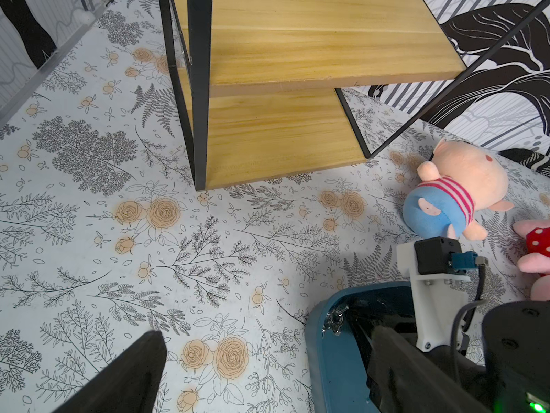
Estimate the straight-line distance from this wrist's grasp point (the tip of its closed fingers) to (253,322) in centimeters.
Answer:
19.6

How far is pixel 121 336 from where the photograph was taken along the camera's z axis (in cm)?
23.4

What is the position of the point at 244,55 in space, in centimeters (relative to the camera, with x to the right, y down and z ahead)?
(-2.4, -10.7, 17.6)

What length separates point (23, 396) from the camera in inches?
7.83

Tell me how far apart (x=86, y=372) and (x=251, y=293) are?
0.18 m

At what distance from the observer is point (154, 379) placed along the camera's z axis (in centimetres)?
8.7

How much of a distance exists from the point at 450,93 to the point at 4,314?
0.72 m

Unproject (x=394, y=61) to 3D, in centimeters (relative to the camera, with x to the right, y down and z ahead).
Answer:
(11.3, -12.9, 22.7)

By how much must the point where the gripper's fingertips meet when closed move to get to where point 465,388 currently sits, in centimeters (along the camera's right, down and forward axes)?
(13.9, 6.9, 7.5)

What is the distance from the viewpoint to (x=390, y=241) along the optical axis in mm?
367

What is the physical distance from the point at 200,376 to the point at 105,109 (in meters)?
0.34

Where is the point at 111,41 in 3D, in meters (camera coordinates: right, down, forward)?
(-0.252, -0.237, 0.345)

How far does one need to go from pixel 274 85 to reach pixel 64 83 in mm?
320

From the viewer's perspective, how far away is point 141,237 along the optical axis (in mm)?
269

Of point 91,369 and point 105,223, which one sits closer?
point 91,369

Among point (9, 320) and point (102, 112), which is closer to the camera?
point (9, 320)

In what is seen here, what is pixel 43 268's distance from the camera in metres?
0.23

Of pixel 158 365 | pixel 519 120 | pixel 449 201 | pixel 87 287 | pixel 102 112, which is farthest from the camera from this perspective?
pixel 519 120

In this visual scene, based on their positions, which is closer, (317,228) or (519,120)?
(317,228)

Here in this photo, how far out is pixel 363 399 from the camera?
276 millimetres

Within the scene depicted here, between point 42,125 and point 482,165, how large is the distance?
0.60 m

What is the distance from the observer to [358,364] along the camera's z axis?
11.33 inches

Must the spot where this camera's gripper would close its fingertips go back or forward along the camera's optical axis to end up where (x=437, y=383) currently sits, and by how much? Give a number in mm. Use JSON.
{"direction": "back", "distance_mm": 33}

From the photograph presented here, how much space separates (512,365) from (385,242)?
237mm

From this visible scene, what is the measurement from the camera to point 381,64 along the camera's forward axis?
0.22 m

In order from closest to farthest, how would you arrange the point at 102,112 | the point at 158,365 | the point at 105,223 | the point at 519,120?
the point at 158,365 < the point at 105,223 < the point at 102,112 < the point at 519,120

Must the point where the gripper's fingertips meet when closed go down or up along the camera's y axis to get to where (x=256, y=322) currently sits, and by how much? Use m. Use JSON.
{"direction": "down", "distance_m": 0.078}
